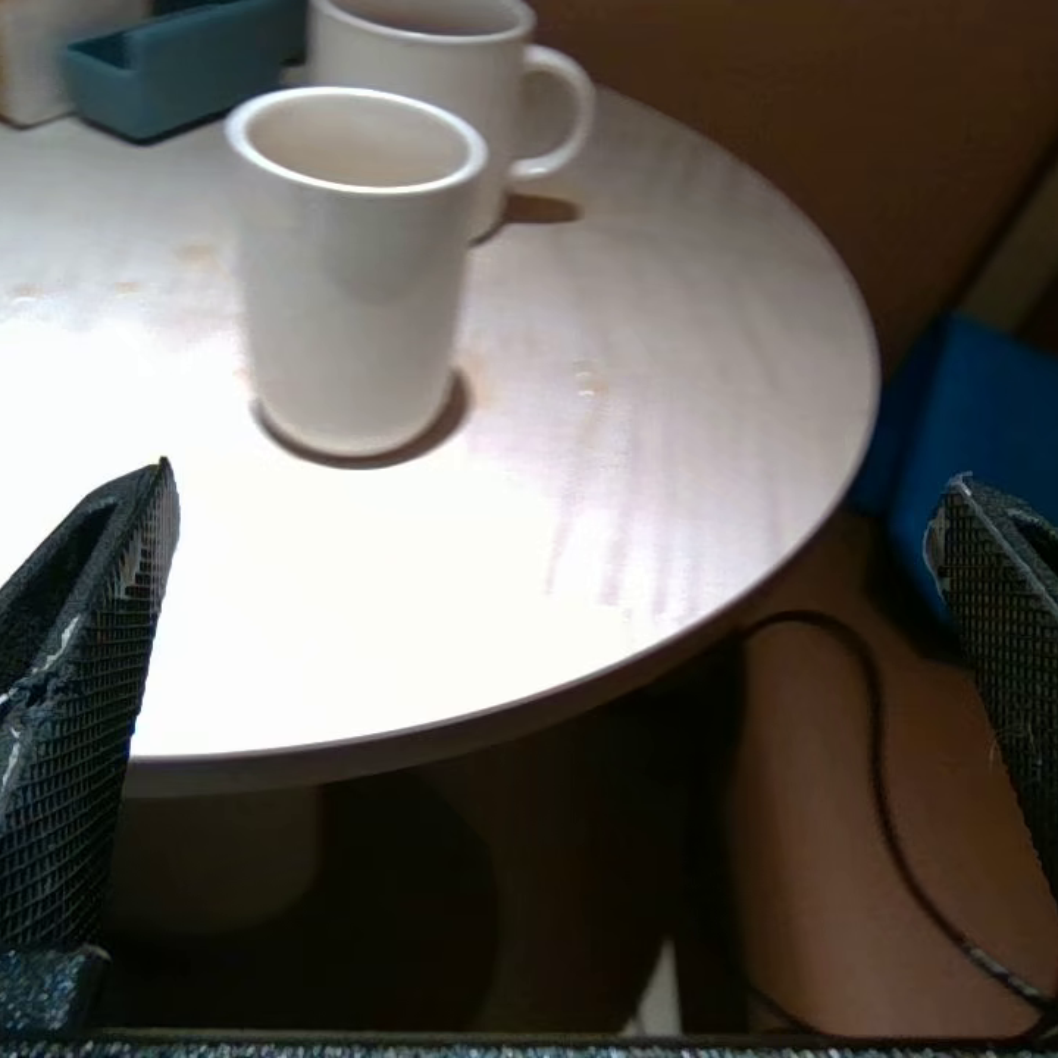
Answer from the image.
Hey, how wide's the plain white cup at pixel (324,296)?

6.8 centimetres.

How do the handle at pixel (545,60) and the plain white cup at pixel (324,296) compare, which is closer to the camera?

The plain white cup.

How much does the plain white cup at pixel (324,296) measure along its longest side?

11.5 centimetres.

